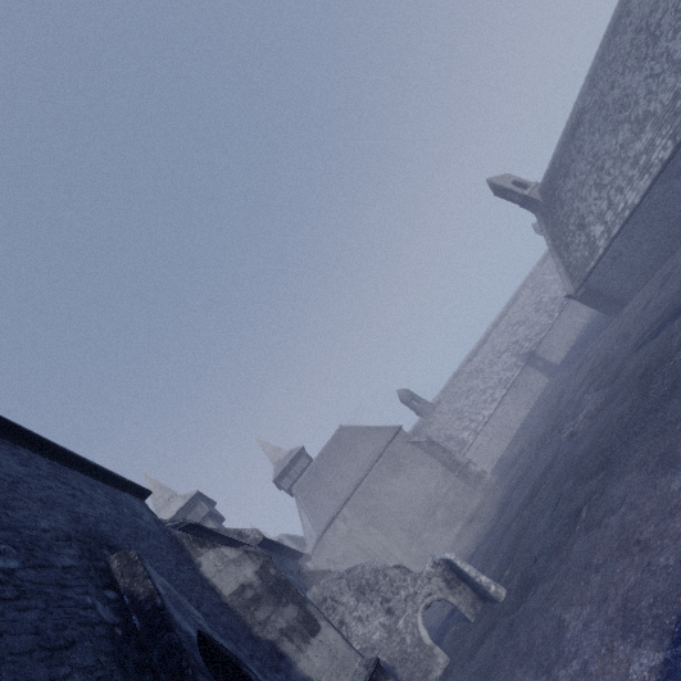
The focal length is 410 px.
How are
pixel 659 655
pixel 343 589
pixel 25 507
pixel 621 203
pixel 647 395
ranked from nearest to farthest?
1. pixel 25 507
2. pixel 659 655
3. pixel 647 395
4. pixel 343 589
5. pixel 621 203

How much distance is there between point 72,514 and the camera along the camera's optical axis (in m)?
4.87

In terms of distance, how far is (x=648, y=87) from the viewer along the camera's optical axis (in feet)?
68.8

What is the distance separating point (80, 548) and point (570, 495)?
12998 millimetres

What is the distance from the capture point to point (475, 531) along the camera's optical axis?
84.9 feet

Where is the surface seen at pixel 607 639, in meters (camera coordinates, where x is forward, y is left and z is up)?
(6.55, -3.97, -4.46)

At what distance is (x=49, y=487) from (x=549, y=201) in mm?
34857

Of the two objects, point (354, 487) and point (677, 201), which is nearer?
point (677, 201)

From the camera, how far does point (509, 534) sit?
1689 cm

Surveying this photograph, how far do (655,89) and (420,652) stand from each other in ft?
86.9

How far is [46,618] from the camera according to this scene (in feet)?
9.83

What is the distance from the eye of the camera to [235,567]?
7.65 m

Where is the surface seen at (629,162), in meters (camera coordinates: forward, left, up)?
(22.87, -15.49, 9.68)

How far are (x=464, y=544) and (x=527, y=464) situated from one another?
7.05 meters

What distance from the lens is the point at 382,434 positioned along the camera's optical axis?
108 feet

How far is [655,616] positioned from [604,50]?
96.0ft

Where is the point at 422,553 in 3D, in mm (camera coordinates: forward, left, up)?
(28971, -5501, -14516)

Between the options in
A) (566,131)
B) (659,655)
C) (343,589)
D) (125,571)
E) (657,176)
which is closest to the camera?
(125,571)

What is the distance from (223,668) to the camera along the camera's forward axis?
15.0 ft

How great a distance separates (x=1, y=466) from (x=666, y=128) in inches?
1079

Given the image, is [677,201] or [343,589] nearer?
[343,589]

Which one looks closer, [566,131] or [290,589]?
[290,589]

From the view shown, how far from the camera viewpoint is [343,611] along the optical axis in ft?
46.9
